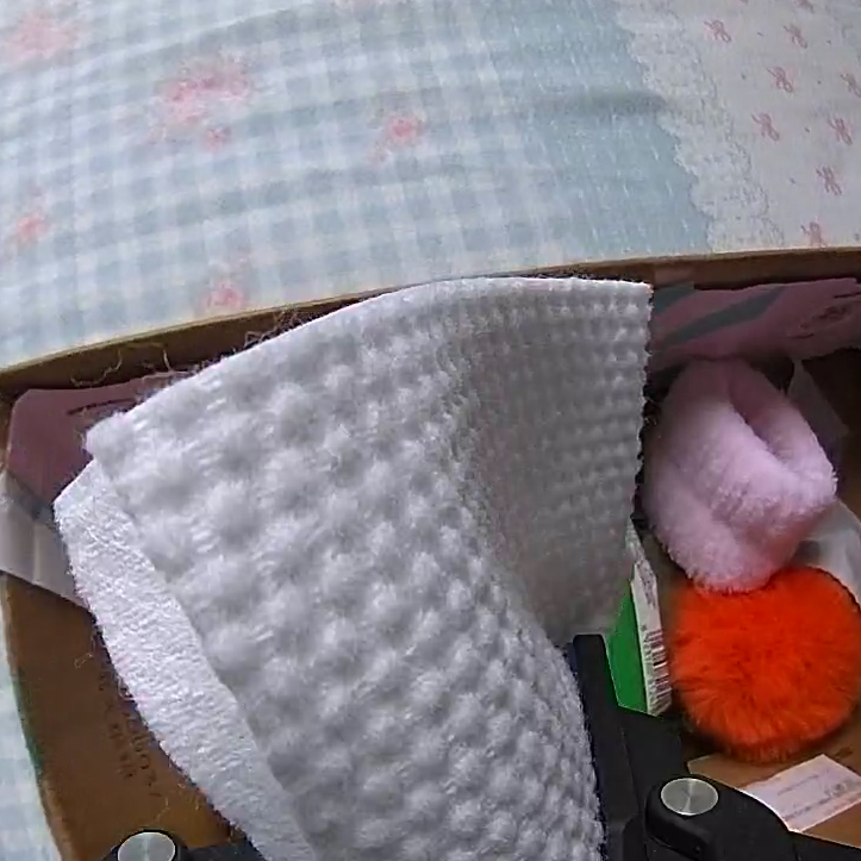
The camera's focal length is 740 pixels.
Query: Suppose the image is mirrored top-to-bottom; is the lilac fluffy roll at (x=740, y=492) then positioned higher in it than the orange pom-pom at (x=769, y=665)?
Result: No
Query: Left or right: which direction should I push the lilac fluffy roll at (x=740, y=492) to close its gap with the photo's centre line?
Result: Left
